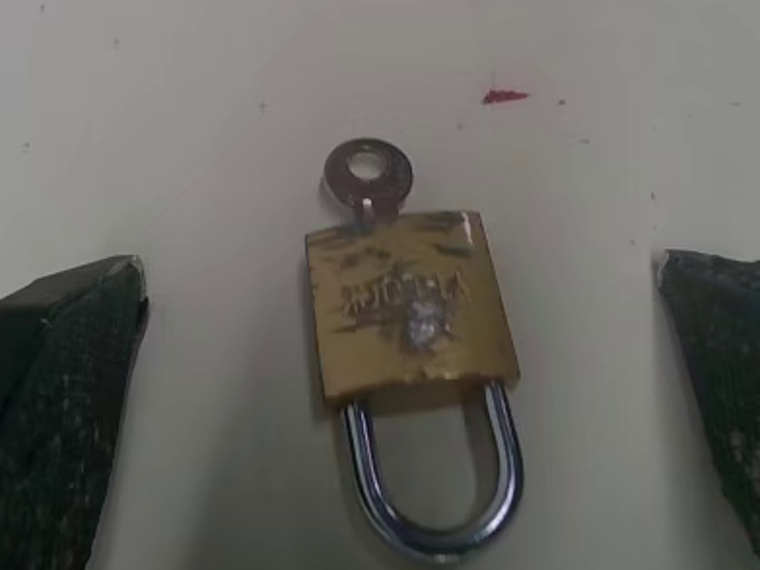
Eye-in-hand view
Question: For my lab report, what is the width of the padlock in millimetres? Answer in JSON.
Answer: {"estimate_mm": 24}

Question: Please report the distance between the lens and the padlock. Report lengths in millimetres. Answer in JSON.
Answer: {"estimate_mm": 93}

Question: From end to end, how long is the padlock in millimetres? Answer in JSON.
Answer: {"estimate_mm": 58}

